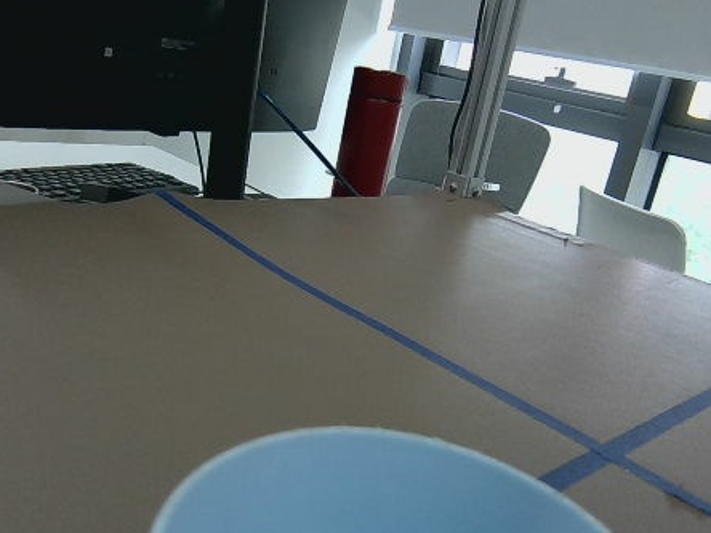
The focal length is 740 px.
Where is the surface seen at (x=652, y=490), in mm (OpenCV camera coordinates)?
(124, 94, 311)

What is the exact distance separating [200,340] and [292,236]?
0.22 metres

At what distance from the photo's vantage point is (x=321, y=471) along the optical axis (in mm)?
170

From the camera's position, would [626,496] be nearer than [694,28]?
Yes

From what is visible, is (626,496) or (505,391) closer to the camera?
(626,496)

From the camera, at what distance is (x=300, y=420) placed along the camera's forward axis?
0.31 metres

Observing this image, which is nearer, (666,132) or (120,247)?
(120,247)

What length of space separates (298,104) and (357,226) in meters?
0.33

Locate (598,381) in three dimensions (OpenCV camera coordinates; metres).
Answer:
(0.135, 0.064, 0.414)

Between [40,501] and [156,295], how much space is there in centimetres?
19.1

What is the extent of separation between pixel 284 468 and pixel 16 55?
548 mm

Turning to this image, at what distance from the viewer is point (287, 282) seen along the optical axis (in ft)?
1.55

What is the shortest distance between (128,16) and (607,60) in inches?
60.41

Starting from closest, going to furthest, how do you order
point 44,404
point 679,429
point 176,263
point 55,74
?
point 44,404
point 679,429
point 176,263
point 55,74

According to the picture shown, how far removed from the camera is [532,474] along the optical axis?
304mm

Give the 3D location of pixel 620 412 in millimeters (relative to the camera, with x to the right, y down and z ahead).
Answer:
(135, 74, 380)

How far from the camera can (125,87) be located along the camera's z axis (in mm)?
687

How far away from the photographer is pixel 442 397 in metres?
0.36

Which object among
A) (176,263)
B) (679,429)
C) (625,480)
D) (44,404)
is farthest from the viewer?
(176,263)

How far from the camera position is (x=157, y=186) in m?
0.99

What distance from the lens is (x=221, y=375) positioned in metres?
0.33

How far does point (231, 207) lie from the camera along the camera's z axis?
0.62 meters

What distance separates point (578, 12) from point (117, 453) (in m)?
1.94
